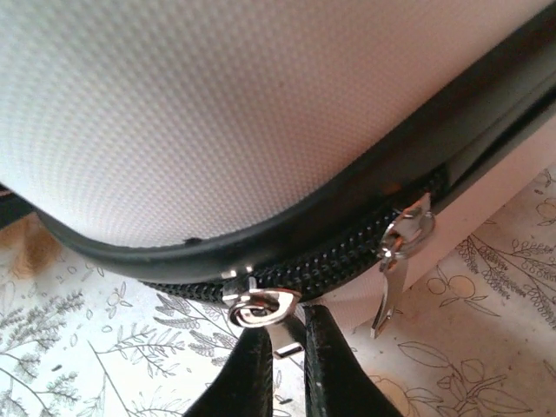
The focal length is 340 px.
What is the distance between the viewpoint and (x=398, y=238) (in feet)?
0.232

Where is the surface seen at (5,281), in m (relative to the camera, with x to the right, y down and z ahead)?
(-0.187, 0.048, 0.228)

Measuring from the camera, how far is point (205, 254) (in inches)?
2.43

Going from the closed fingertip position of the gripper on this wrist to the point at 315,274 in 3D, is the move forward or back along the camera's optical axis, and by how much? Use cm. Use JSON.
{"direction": "back", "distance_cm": 2.6}

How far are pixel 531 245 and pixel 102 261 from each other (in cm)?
18.0

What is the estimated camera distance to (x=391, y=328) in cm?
15.4

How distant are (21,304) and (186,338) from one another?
0.123m

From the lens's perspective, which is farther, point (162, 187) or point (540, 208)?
point (540, 208)

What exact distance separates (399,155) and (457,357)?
121mm

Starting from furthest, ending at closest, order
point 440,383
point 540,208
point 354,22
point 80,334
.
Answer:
point 80,334, point 540,208, point 440,383, point 354,22

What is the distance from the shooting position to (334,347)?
2.65 inches

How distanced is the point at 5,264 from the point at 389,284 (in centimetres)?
26.9

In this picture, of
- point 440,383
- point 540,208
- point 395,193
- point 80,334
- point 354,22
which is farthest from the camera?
point 80,334

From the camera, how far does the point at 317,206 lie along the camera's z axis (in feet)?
0.200

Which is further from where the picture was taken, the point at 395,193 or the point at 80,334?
the point at 80,334

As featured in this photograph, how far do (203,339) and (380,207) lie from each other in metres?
0.138

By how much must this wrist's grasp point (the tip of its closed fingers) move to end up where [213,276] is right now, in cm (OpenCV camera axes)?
(-1.5, -1.9, -2.9)

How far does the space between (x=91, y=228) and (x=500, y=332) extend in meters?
0.159

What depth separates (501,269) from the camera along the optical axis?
0.512ft

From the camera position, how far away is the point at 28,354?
0.631 ft

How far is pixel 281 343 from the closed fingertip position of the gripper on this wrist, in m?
0.006

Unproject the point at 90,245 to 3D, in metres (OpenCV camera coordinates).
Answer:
(-0.037, 0.007, 0.066)

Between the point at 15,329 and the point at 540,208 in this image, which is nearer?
the point at 540,208

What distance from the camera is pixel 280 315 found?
7.4 cm

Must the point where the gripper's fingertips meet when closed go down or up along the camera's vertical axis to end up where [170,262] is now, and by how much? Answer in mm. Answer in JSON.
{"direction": "up", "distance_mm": 23}

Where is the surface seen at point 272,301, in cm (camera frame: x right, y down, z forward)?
(-0.1, 1.8, 7.0)

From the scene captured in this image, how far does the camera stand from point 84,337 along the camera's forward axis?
19.0cm
